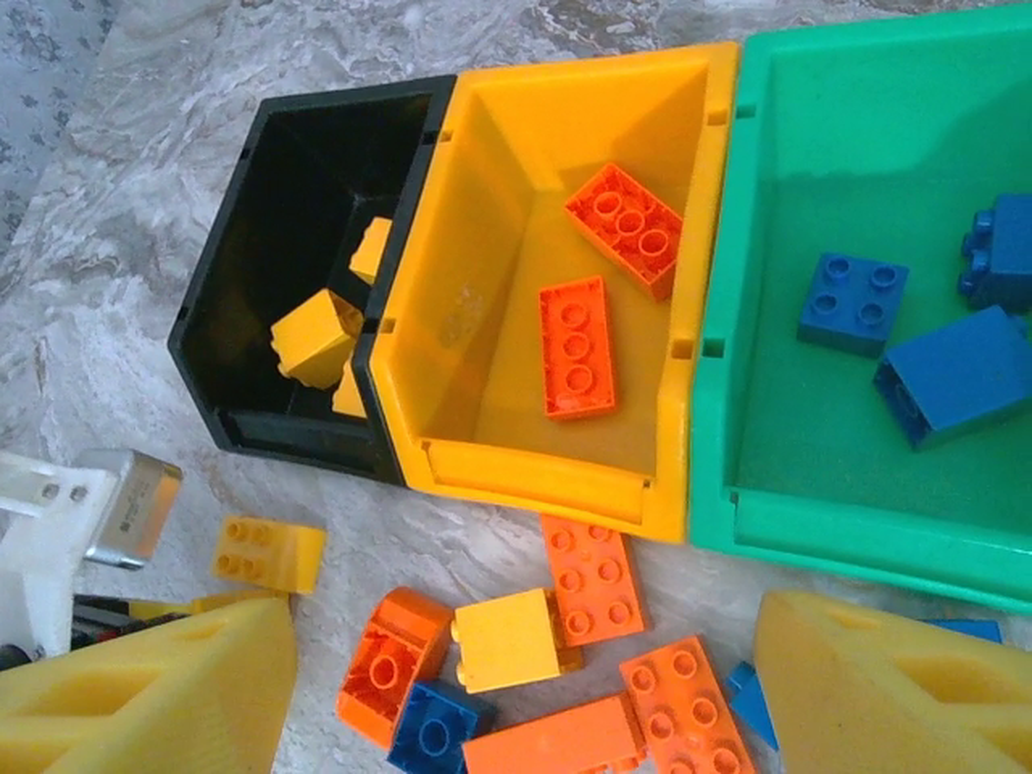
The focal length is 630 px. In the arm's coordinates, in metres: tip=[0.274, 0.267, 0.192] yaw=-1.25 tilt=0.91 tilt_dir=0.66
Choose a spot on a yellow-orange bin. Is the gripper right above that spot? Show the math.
Yellow-orange bin: pixel (484, 244)
Where the gripper would land: (697, 638)
Offset right in the image ≈ -0.072 m
Offset up in the image ≈ 0.173 m
Image right, in the arm's axes = (cos(yaw), sin(yaw)) = (cos(-1.25), sin(-1.25)) = (0.315, -0.949)
Image up, in the arm's axes = (-sin(yaw), cos(yaw)) = (0.949, 0.315)
Move = offset right · image right + offset up · image up = -0.072 · (0.315, -0.949) + 0.173 · (0.949, 0.315) = (0.141, 0.123) m
New position = tip + move = (0.274, 0.267) + (0.141, 0.123) = (0.415, 0.390) m
Length of the move = √(0.141² + 0.123²) = 0.187 m
Lined up (within 0.02 m)? 0.187 ≥ 0.02, so no
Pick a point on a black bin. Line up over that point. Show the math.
Black bin: pixel (276, 194)
Where the gripper would land: (697, 638)
Offset right in the image ≈ -0.183 m
Offset up in the image ≈ 0.222 m
Image right, in the arm's axes = (cos(yaw), sin(yaw)) = (cos(-1.25), sin(-1.25)) = (0.315, -0.949)
Image up, in the arm's axes = (-sin(yaw), cos(yaw)) = (0.949, 0.315)
Move = offset right · image right + offset up · image up = -0.183 · (0.315, -0.949) + 0.222 · (0.949, 0.315) = (0.153, 0.244) m
New position = tip + move = (0.274, 0.267) + (0.153, 0.244) = (0.427, 0.511) m
Length of the move = √(0.153² + 0.244²) = 0.288 m
Lined up before the move (within 0.02 m)? 0.288 ≥ 0.02, so no
